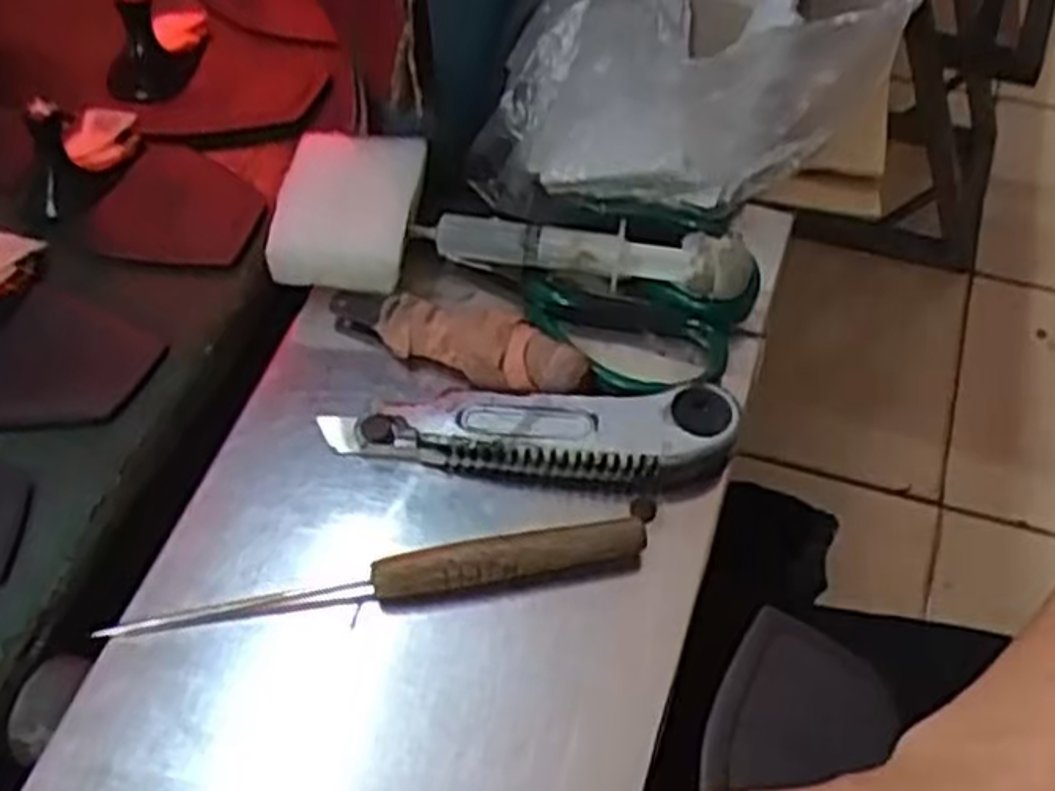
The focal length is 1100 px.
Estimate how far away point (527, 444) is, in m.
0.415
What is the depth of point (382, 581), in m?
0.388
